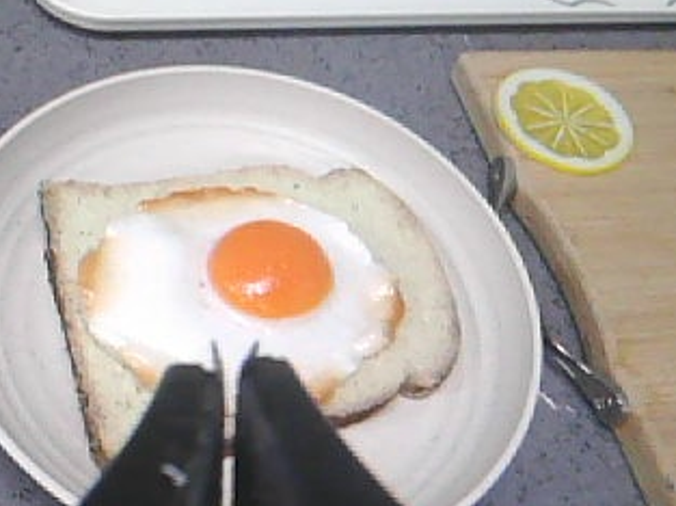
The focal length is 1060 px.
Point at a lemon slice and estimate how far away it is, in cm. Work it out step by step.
Position in the image: (558, 113)
Edge pixels: (498, 91), (628, 149)
Apparent size = √((628 − 498)² + (149 − 91)²) = 142 px
Real size ≈ 5.9 cm
Distance = focal length × real size ÷ apparent size = 1060 × 5.9 ÷ 142 = 44.0 cm
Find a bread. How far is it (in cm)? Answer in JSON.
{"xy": [413, 362], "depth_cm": 34.6}
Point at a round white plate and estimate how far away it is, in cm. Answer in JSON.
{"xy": [437, 448], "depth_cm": 33.8}
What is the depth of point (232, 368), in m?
0.324
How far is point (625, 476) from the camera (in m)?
0.351
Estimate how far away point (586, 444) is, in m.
0.357
